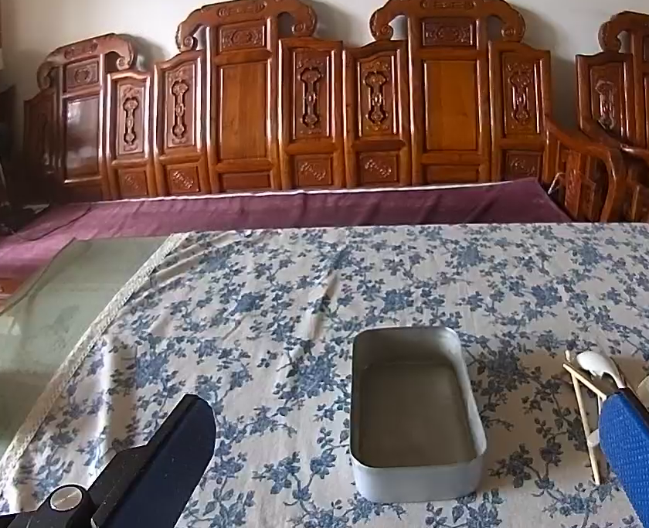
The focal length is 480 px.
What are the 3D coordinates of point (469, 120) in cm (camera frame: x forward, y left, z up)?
(147.2, -46.9, 48.0)

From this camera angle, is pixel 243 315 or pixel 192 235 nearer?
pixel 243 315

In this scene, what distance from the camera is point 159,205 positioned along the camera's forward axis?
1.585 metres

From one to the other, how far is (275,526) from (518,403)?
295mm

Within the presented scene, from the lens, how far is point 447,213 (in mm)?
1280

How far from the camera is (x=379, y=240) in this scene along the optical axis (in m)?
0.899

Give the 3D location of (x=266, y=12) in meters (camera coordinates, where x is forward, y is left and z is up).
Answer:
(1.473, 0.231, 0.857)

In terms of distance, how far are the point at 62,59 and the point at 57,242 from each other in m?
0.840

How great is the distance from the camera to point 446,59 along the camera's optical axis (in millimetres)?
1436

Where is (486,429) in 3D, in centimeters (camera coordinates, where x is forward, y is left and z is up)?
(46.0, -16.6, -17.7)

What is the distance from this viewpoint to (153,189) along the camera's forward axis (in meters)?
1.698

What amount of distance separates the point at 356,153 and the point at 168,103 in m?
0.727

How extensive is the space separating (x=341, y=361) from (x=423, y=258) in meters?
0.308

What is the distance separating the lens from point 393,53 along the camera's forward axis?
1.464m

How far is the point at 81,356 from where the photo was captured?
640 millimetres

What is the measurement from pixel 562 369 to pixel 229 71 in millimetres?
1460

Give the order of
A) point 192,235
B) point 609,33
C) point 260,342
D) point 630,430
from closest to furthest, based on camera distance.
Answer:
1. point 630,430
2. point 260,342
3. point 192,235
4. point 609,33

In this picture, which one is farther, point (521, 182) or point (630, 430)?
point (521, 182)

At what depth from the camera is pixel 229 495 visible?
41.8cm

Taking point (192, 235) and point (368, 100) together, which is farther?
point (368, 100)

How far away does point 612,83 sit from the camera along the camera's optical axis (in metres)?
1.351

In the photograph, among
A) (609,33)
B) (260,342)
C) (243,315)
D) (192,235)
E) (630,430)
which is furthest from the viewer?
(609,33)

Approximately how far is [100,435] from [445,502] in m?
0.388
